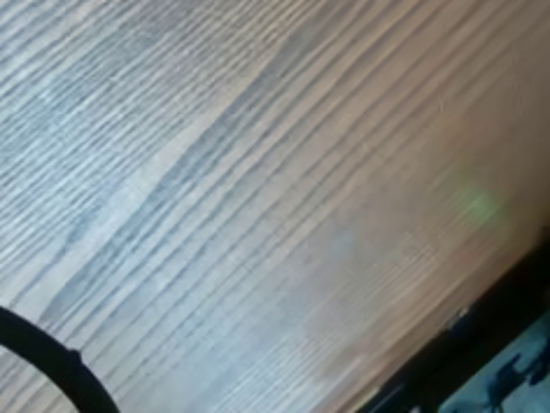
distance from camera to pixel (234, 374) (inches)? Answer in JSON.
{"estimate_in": 12.0}
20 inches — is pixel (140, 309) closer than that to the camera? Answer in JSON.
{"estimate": true}
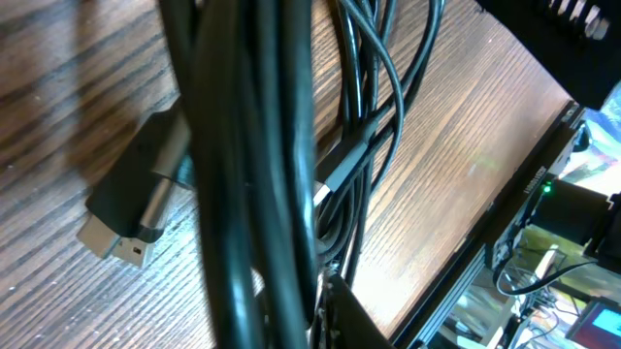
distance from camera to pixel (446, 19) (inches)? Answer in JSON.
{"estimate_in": 6.8}
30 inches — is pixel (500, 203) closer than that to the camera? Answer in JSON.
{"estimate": true}
